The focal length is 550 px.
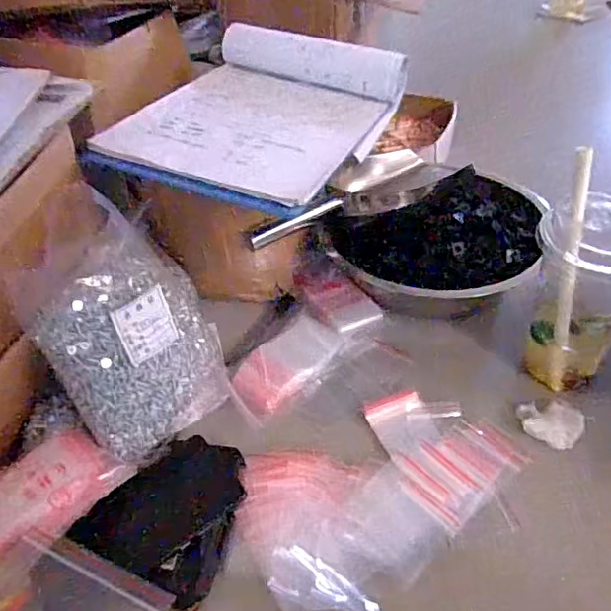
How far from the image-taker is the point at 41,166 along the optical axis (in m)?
0.441

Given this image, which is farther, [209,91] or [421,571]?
[209,91]

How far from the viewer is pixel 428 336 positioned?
55.9 centimetres

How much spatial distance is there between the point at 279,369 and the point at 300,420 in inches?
2.04

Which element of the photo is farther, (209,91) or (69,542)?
(209,91)

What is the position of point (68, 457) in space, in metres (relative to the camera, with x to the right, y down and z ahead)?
(-0.184, 0.118, 0.433)

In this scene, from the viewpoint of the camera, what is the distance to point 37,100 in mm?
477

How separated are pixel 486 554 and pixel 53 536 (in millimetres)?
311

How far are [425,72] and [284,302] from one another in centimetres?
108.5

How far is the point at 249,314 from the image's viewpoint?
598 millimetres

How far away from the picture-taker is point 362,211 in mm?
579

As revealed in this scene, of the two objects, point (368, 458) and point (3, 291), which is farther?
point (368, 458)

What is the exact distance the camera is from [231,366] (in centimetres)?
53.5

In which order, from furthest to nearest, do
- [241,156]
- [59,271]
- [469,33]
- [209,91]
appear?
[469,33] > [209,91] > [241,156] > [59,271]

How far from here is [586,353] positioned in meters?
0.482

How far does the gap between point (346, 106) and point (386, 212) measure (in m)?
0.136

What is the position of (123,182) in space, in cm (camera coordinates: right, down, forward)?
(-17.6, -12.0, 53.9)

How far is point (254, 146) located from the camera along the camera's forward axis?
0.531m

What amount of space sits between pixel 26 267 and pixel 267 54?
39.1 cm

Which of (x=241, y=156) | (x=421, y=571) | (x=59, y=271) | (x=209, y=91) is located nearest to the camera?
(x=421, y=571)

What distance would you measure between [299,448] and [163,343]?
0.144 meters

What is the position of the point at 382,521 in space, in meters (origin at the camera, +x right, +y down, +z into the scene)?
(0.058, 0.162, 0.416)

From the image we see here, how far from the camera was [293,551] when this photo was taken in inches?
15.65
